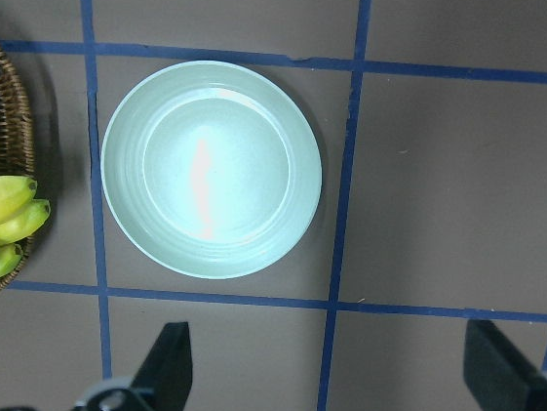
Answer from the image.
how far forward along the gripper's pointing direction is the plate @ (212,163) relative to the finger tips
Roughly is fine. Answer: 0.27 m
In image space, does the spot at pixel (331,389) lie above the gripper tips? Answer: no
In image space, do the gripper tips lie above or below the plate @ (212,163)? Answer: below
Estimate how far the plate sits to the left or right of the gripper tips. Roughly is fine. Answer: left: 0.09 m
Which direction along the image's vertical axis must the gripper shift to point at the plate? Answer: up
